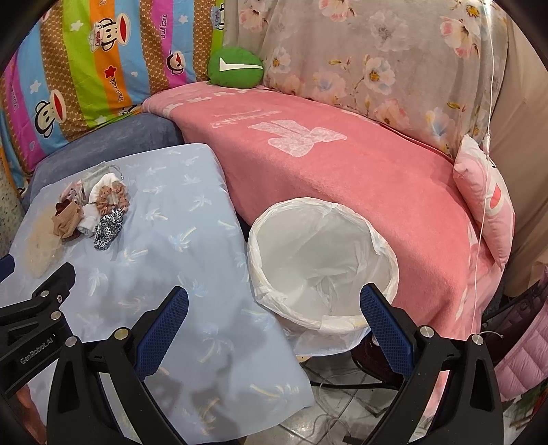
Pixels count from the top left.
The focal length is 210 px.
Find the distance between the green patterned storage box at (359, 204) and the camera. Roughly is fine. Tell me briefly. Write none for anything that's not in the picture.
none
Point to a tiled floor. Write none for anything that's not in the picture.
(336, 393)
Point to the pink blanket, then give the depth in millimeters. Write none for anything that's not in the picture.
(342, 164), 471 millimeters
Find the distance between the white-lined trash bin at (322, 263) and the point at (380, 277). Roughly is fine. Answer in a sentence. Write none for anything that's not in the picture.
The point at (380, 277) lies at a distance from the white-lined trash bin at (322, 263) of about 168 millimeters.
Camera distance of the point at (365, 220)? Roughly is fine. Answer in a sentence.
Seen from the camera, the point at (365, 220) lies at a depth of 369 millimeters.
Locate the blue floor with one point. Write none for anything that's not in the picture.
none
